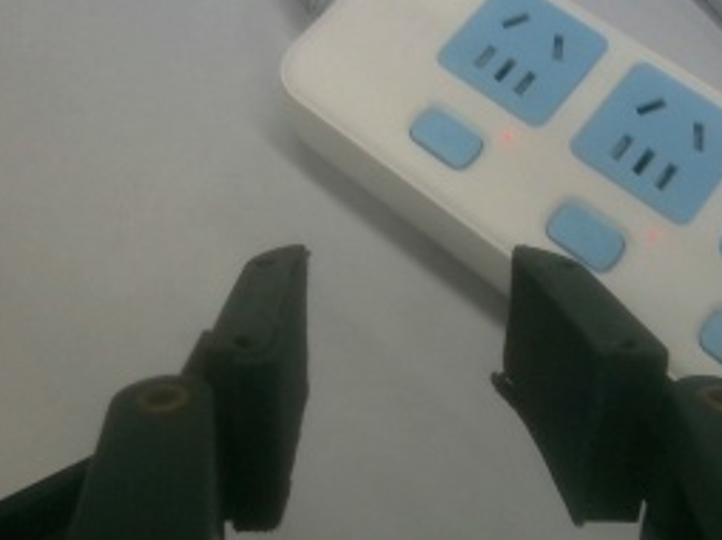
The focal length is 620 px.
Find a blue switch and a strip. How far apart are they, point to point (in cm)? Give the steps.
Blue switch: at (584, 231), depth ≈ 14.8 cm
Strip: at (618, 152), depth ≈ 15.3 cm
Difference across the image ≈ 2.3 cm
Depth difference = 15.3 − 14.8 = 0.5 cm
Distance = √(difference across the image² + depth difference²) = √(2.3² + 0.5²) = 2.4 cm
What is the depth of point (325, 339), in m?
0.172
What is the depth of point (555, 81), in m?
0.160
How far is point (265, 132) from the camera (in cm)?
19.1
